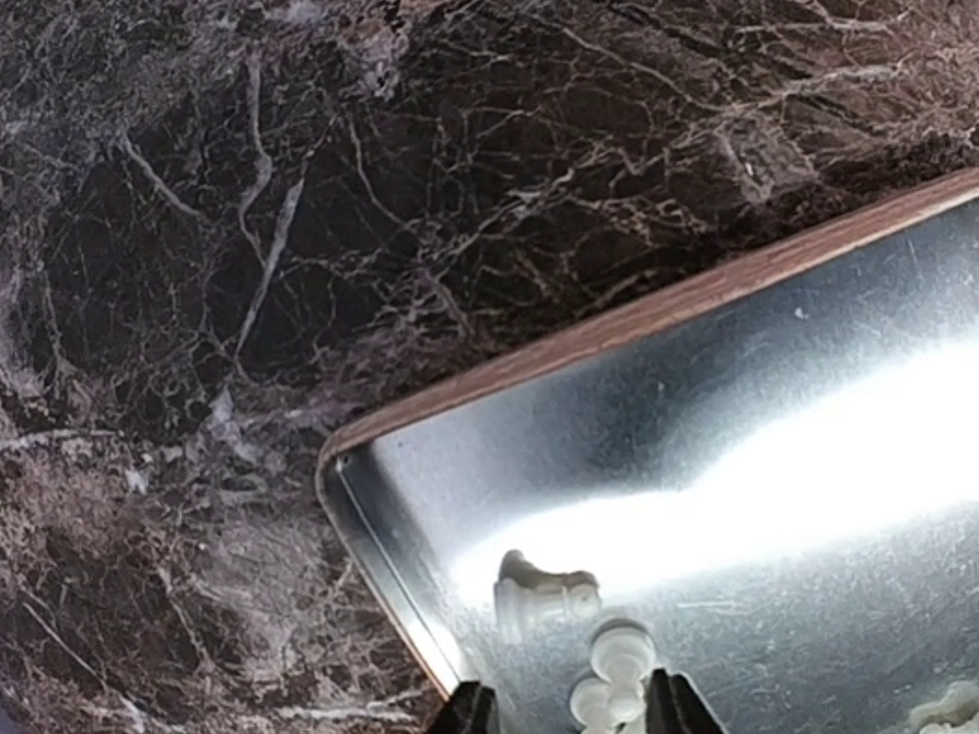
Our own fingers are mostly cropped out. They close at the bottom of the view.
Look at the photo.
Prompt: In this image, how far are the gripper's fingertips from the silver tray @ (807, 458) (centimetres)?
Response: ~7.5 centimetres

